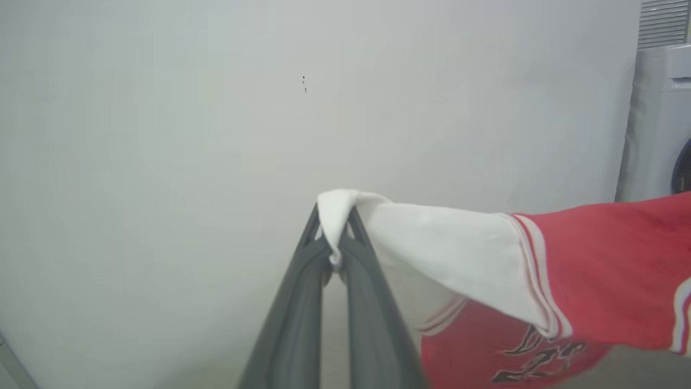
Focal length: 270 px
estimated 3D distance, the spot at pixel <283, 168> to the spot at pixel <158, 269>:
13.9 in
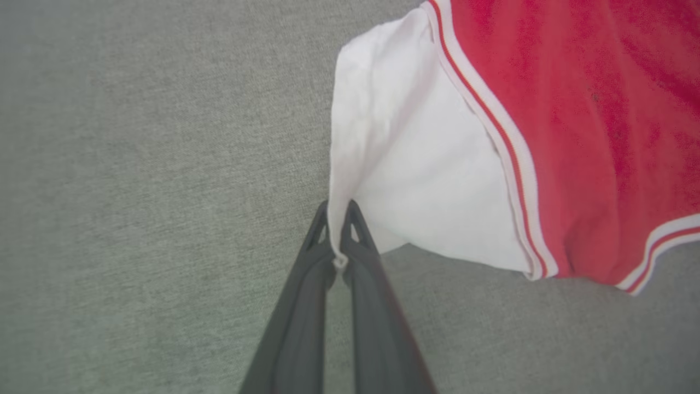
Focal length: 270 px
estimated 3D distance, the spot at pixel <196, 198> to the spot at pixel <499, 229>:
6.1 in
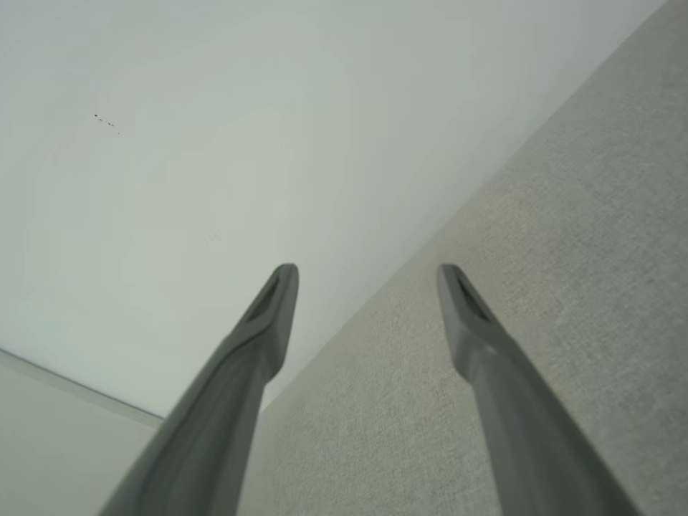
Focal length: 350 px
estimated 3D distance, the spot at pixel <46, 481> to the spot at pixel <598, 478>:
45.5 in
